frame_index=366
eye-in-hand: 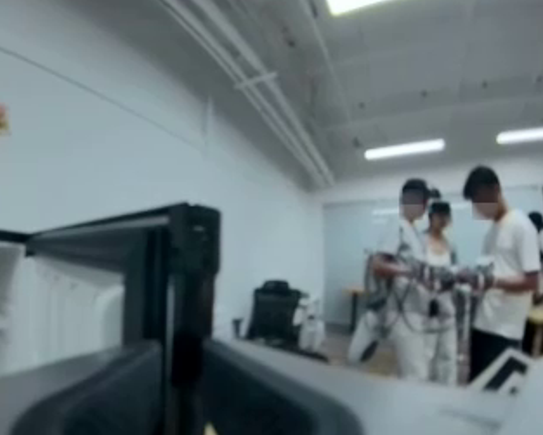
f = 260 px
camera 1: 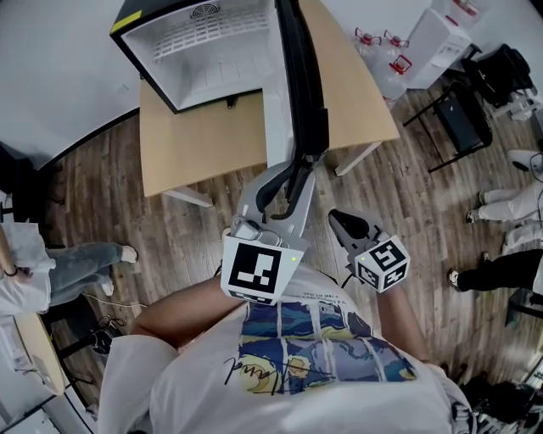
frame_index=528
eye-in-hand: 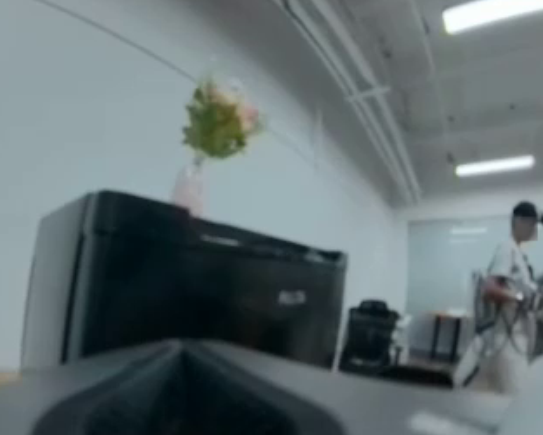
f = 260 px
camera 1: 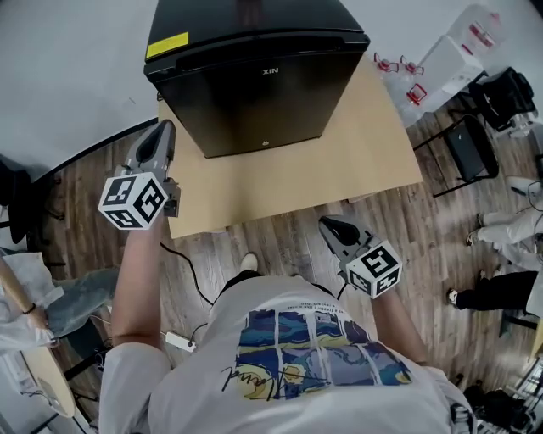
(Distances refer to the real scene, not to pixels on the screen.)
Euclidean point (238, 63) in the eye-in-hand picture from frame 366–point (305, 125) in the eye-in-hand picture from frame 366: 1.94 meters.
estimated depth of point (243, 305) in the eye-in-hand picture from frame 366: 2.70 meters.
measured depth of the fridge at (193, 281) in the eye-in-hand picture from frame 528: 0.19 meters.
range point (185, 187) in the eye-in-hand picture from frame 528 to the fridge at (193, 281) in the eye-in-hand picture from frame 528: 0.29 meters.
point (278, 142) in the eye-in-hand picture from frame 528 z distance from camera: 1.95 meters.
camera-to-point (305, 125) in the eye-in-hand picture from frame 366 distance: 3.86 meters.
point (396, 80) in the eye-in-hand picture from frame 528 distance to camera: 3.59 meters.
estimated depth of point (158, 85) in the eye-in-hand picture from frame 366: 1.76 meters.
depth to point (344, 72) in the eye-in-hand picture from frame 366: 3.65 meters.
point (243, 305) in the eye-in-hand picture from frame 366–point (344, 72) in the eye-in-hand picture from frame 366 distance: 3.42 meters.
